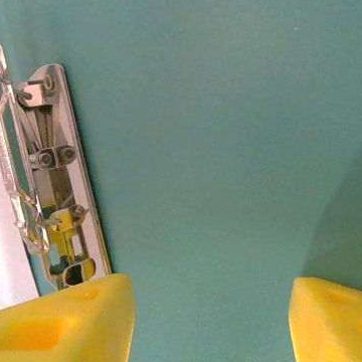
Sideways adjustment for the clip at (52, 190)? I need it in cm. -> Left: 5.9 cm.
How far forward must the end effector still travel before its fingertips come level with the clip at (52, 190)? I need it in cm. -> Roughly 5.2 cm.
